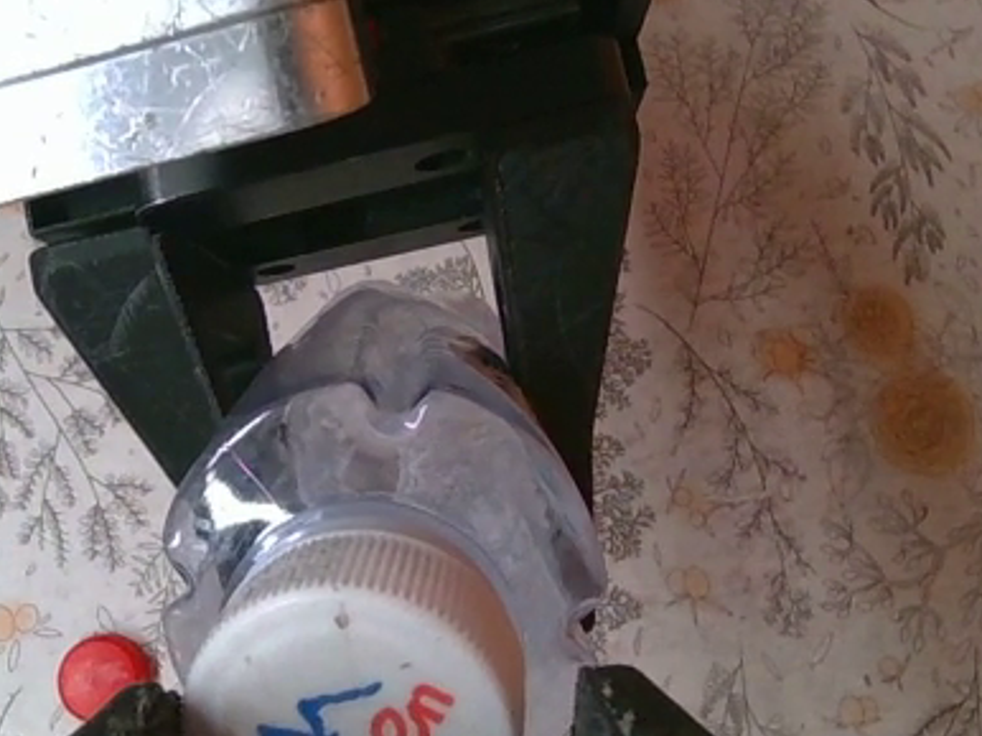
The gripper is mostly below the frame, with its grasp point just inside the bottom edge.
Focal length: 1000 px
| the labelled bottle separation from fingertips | 1.7 centimeters |
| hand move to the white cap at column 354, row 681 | 0.3 centimeters left, 0.8 centimeters up, 0.3 centimeters back |
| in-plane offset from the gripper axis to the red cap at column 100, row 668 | 9.2 centimeters left, 16.7 centimeters down |
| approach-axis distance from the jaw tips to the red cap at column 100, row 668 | 18.7 centimeters |
